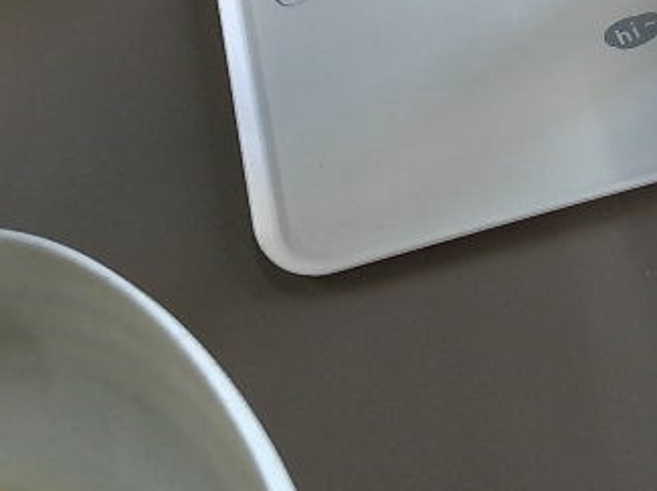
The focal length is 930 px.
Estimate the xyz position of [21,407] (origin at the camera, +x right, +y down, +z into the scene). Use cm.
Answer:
(-6.8, 3.6, 20.8)

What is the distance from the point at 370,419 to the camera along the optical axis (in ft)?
1.443

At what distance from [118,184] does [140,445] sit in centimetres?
34.7

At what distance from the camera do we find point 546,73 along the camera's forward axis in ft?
1.492

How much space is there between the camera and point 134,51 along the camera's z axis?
0.546m

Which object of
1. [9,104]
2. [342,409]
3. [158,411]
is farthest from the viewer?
[9,104]

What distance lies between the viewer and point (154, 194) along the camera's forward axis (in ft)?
1.687

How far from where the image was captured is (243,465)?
0.583 feet

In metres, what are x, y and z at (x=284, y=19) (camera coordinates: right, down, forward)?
(-0.024, -0.124, 0.515)

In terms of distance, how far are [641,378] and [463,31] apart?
0.194 m

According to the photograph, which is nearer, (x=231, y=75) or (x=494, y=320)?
(x=494, y=320)

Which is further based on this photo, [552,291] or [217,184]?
[217,184]

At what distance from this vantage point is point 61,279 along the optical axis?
191 mm

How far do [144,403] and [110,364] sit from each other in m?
0.011

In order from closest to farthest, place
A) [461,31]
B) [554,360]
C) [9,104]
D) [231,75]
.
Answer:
[554,360] < [461,31] < [231,75] < [9,104]

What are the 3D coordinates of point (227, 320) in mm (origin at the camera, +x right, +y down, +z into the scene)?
(-52, 38, 479)

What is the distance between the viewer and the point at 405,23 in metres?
0.489

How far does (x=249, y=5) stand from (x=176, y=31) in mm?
47

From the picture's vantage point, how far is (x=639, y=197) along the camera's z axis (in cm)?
42.5

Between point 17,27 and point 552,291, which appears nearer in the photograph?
point 552,291

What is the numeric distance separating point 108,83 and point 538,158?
0.255 meters

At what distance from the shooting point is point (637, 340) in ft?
1.342

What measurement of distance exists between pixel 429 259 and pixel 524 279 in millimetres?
47
